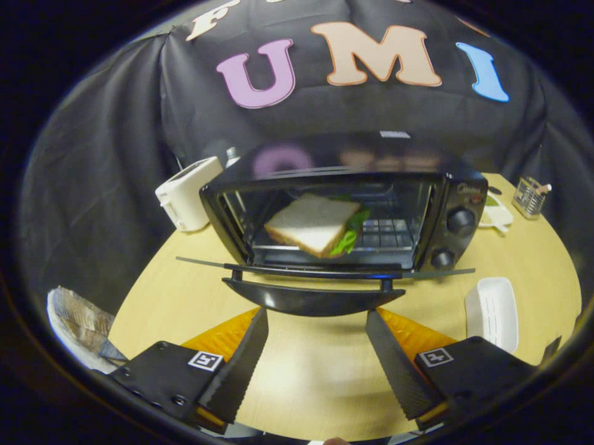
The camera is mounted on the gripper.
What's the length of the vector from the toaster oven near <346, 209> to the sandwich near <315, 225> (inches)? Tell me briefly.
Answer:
Roughly 1.9 inches in a straight line.
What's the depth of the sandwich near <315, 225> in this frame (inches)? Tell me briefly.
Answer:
10.1 inches.
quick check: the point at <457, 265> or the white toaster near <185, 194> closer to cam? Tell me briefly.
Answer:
It's the point at <457, 265>.
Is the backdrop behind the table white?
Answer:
No, it's black.
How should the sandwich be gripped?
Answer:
Gently, without squashing the bread.
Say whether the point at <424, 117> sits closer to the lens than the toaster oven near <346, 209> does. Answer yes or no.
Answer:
No
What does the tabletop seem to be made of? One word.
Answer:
Wood
